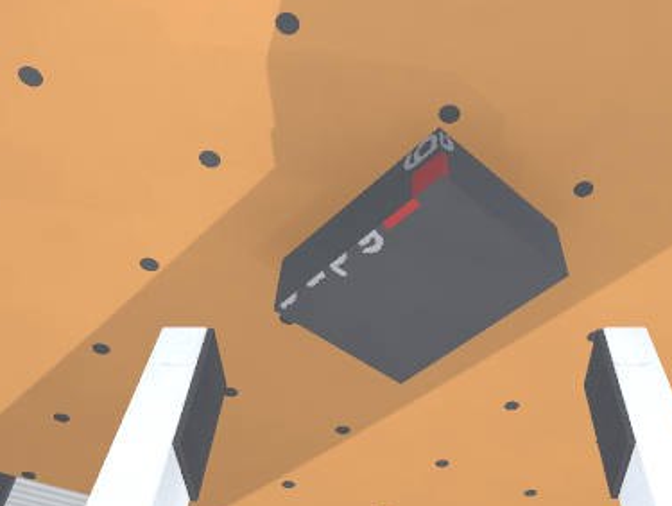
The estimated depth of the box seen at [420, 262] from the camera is 17 centimetres.
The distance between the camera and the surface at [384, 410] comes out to 25 centimetres.
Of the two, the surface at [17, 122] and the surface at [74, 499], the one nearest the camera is the surface at [17, 122].
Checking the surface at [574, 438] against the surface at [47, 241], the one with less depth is the surface at [47, 241].
